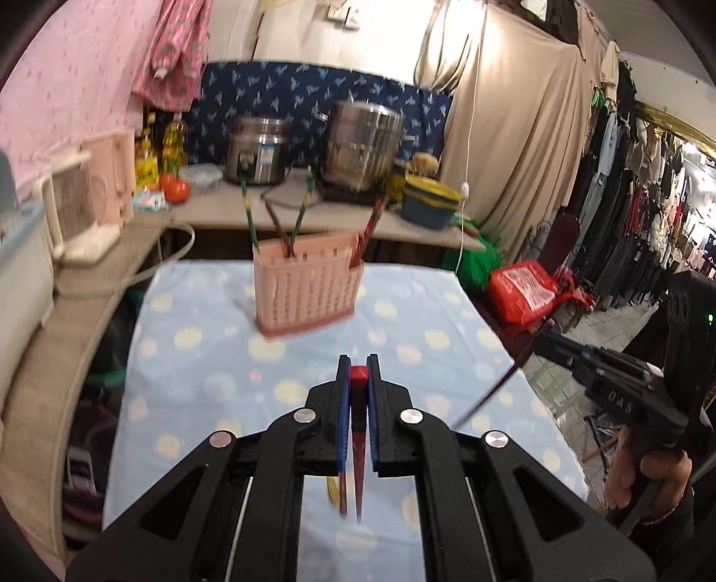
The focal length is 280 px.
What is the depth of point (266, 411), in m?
0.33
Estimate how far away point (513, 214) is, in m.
1.31
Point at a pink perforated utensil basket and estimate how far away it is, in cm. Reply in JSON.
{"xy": [307, 292], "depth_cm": 42.5}
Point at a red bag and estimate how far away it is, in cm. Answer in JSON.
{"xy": [523, 293], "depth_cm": 105.8}
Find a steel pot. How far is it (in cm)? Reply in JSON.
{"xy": [259, 140], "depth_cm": 81.7}
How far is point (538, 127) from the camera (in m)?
0.98
